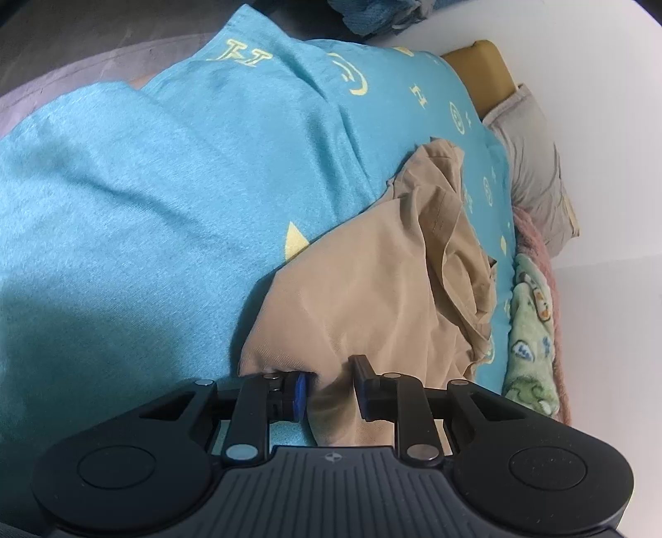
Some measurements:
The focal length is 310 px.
- Find the depth of the green patterned blanket at [531, 343].
- From the look of it, the green patterned blanket at [531, 343] is 27 in from the camera.
- distance the grey pillow at [533, 165] and the teal bedspread at [145, 206]
- Between the grey pillow at [533, 165] and the teal bedspread at [145, 206], the distance is 45 in.
- The grey pillow at [533, 165] or the tan garment at [372, 289], farther from camera?
- Depth comparison of the grey pillow at [533, 165] and the tan garment at [372, 289]: the farther is the grey pillow.
- Compute the depth of the surface at [119, 395] in camera coordinates.
- The estimated depth of the surface at [119, 395] from the camera is 4 in.
- Which object lies further away from the lens, the surface at [476, 339] or the teal bedspread at [145, 206]?
- Seen from the camera, of the surface at [476, 339] and the teal bedspread at [145, 206] the further one is the surface at [476, 339].
